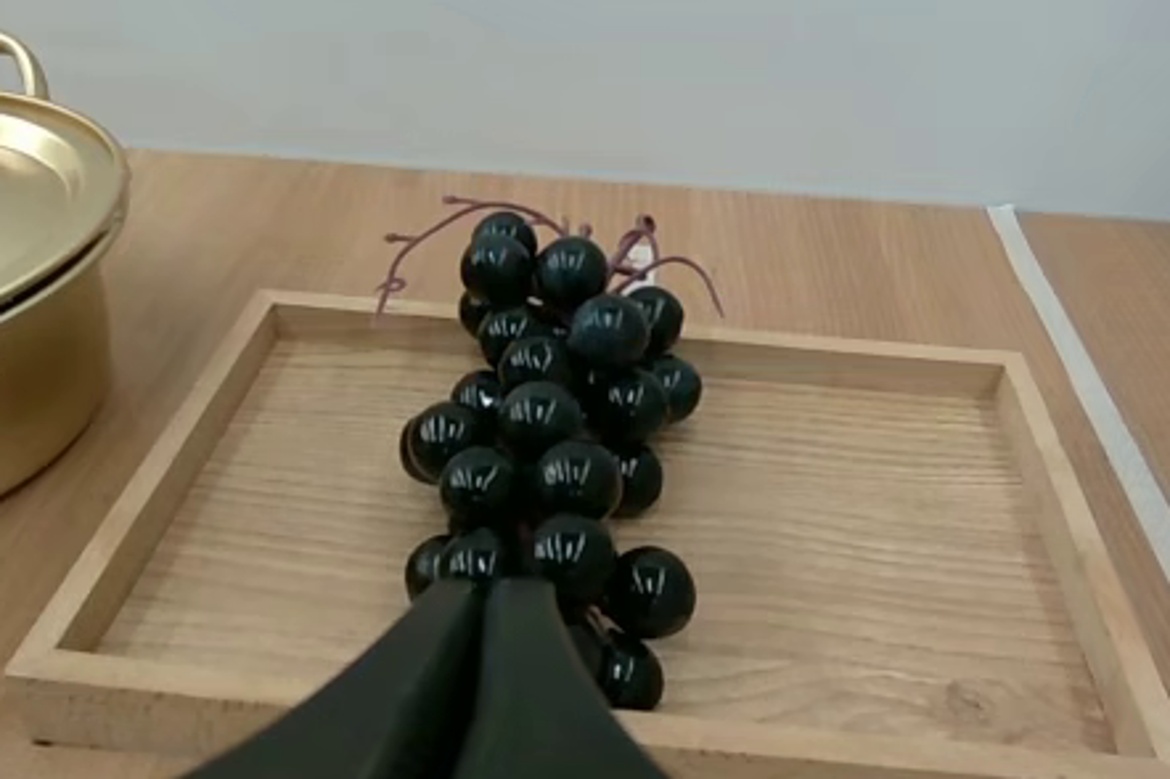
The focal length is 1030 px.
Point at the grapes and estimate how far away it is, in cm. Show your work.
Position in the image: (549, 433)
Endpoints: (499, 437), (572, 398)
Size in the image = sqrt((572 - 499)^2 + (437 - 398)^2) = 83 px
Actual size ≈ 2.0 cm
Distance = focal length * actual size / size in the image = 1030 * 2.0 / 83 = 24.8 cm
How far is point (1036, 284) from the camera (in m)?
0.423
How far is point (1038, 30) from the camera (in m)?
0.425
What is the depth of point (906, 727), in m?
0.241
